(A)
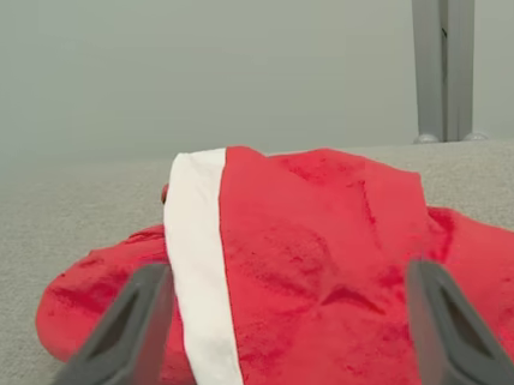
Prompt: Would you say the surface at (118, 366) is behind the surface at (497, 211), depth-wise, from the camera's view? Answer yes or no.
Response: no

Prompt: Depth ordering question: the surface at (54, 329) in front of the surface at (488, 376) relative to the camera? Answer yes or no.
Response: no

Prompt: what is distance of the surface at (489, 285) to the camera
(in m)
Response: The camera is separated from the surface at (489, 285) by 0.230m.

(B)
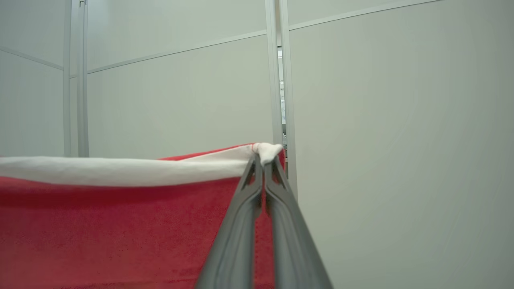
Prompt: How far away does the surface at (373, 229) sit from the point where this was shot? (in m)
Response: The z-distance from the camera to the surface at (373, 229) is 0.661m.

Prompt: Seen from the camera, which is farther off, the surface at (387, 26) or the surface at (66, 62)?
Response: Comparing the surface at (66, 62) and the surface at (387, 26), the more distant object is the surface at (66, 62).

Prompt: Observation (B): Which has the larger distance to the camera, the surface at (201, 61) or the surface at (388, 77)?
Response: Between the surface at (201, 61) and the surface at (388, 77), the object deeper in the scene is the surface at (201, 61).

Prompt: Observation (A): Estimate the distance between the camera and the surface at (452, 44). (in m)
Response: From the lens, the surface at (452, 44) is about 0.770m away.

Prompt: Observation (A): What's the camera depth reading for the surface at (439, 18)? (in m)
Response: The surface at (439, 18) has a depth from the camera of 0.763m.

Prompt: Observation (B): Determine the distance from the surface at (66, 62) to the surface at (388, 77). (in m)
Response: The actual distance between the surface at (66, 62) and the surface at (388, 77) is close to 1.474m.

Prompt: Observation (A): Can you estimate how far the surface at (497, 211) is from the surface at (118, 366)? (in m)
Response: The vector from the surface at (118, 366) to the surface at (497, 211) has a length of 0.326m.

